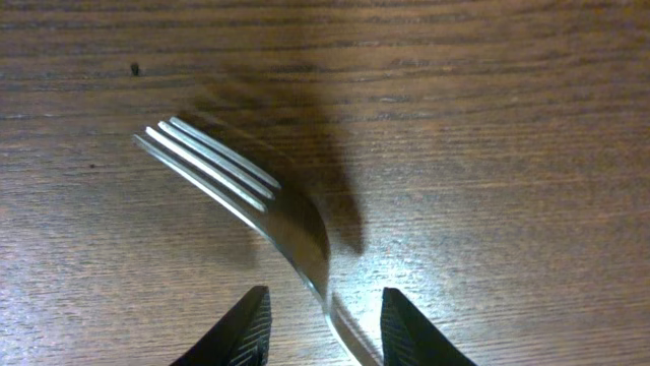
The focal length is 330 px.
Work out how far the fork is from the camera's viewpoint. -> ~0.095 m.
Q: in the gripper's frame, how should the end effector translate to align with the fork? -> 0.016 m left, 0.026 m up.
